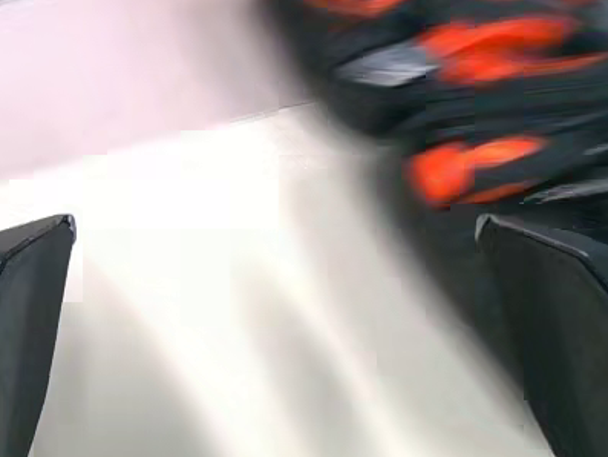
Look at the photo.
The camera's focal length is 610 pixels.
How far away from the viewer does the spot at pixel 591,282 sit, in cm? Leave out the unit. 8.0
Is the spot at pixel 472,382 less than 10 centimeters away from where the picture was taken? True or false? false
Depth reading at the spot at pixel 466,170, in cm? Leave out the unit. 21.9
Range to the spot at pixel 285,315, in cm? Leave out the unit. 18.5
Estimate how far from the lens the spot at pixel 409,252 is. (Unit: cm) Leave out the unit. 21.2
